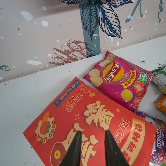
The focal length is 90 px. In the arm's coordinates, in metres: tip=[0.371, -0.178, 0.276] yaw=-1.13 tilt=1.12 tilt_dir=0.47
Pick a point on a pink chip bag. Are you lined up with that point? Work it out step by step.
Pink chip bag: pixel (118, 84)
Going straight down, the gripper lands at: (95, 147)
Gap right in the picture ≈ 0.091 m
Gap up in the picture ≈ 0.190 m
Picture right, in the arm's axes = (cos(yaw), sin(yaw)) = (cos(-1.13), sin(-1.13)) = (0.427, -0.904)
Picture up, in the arm's axes = (-sin(yaw), cos(yaw)) = (0.904, 0.427)
Move = gap right * picture right + gap up * picture up = 0.091 * (0.427, -0.904) + 0.190 * (0.904, 0.427) = (0.211, -0.001) m
Goal = tip + move = (0.371, -0.178) + (0.211, -0.001) = (0.582, -0.179) m
Distance to move = sqrt(0.211^2 + (-0.001)^2) = 0.211 m
Lined up (within 0.02 m)? 0.211 >= 0.02, so no
